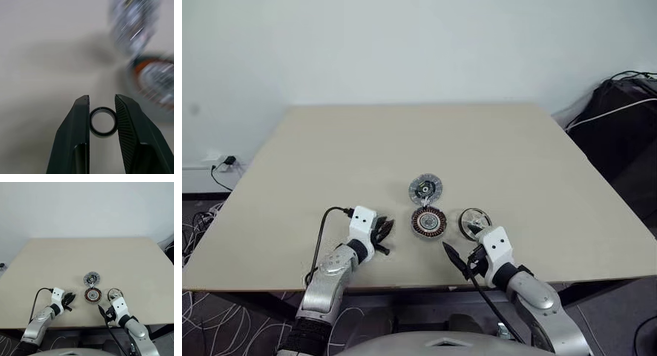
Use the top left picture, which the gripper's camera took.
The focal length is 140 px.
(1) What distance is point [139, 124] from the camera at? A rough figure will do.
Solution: I'd say 0.06 metres.
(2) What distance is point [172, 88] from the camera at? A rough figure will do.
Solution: I'd say 0.14 metres.
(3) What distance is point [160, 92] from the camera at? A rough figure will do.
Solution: I'd say 0.14 metres.
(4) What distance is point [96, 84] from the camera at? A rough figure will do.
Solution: I'd say 0.16 metres.
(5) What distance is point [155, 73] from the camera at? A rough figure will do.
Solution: I'd say 0.15 metres.
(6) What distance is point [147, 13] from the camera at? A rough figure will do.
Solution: I'd say 0.16 metres.
